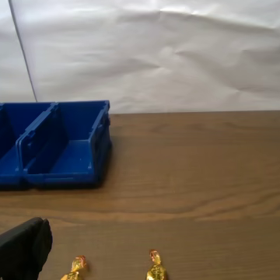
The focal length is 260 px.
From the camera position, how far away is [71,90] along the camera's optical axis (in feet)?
1.986

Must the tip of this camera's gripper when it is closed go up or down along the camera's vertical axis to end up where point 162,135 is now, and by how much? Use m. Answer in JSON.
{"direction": "up", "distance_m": 0.040}

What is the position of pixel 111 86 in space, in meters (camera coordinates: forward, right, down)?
(0.593, -0.062, -0.121)

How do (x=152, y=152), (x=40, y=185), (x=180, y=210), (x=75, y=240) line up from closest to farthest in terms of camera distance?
(x=75, y=240) < (x=180, y=210) < (x=40, y=185) < (x=152, y=152)

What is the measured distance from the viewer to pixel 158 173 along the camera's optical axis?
40.9cm

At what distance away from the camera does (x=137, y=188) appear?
38.1 centimetres

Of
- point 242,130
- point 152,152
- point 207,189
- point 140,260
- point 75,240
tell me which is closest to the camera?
point 140,260

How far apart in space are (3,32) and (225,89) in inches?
19.14

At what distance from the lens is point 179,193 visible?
1.192 ft

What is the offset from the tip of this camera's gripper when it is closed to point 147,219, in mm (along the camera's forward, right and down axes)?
(226, -2, 70)

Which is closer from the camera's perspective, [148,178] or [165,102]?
[148,178]

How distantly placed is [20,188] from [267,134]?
1.490ft

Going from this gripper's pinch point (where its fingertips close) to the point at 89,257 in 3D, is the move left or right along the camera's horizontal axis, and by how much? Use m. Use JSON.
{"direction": "left", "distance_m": 0.067}

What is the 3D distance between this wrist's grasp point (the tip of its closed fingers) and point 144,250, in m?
0.208

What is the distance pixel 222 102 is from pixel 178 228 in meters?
0.378

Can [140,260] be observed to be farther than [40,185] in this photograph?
No

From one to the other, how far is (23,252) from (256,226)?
287mm

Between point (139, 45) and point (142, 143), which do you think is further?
point (139, 45)

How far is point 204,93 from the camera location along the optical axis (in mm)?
585

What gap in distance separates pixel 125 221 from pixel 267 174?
233 mm

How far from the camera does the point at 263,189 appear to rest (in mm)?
354

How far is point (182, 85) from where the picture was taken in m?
0.579

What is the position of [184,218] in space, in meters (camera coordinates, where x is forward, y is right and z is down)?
(0.321, 0.058, 0.100)

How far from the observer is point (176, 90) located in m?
0.587

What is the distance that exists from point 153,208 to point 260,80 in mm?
409

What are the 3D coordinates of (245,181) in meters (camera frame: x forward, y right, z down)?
(0.373, 0.162, 0.064)

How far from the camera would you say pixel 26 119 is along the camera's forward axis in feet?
1.657
